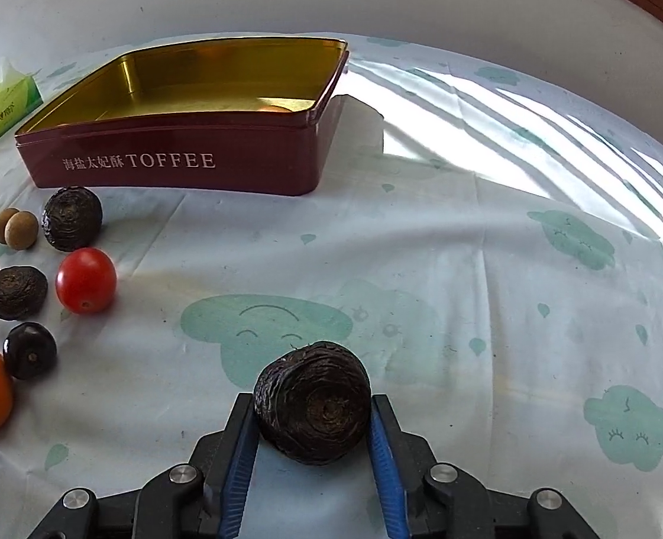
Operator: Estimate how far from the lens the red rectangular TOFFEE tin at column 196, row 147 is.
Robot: About 185 mm
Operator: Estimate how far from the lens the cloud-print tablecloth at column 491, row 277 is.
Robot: About 171 mm
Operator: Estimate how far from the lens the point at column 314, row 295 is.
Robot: About 158 mm
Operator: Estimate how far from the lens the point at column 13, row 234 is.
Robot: About 159 mm
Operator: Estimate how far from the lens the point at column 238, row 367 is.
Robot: About 134 mm
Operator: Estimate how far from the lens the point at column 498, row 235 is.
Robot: About 192 mm
